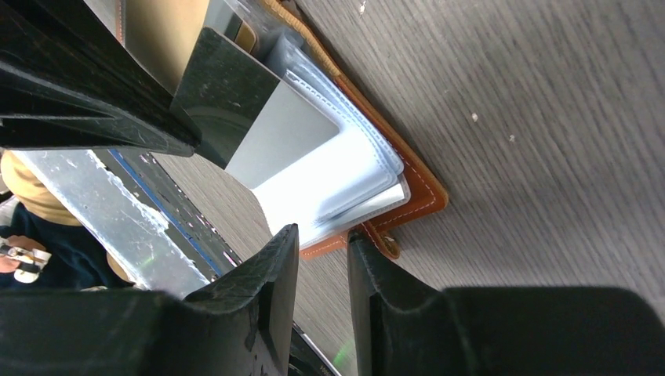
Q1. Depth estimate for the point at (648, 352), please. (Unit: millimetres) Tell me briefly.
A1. The distance between the lens and the point at (648, 352) is 31 mm.

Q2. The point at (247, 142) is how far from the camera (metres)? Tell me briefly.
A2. The distance between the lens and the point at (247, 142) is 0.141 m.

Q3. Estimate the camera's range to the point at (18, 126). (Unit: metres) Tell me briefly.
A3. Looking through the camera, the point at (18, 126) is about 0.137 m away.

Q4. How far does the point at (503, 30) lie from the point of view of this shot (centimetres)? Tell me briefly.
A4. The range from the camera to the point at (503, 30) is 8.0 cm.

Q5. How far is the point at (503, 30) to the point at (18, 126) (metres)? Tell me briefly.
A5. The straight-line distance between the point at (503, 30) and the point at (18, 126) is 0.178 m.

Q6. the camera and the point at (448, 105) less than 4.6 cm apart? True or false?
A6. False.

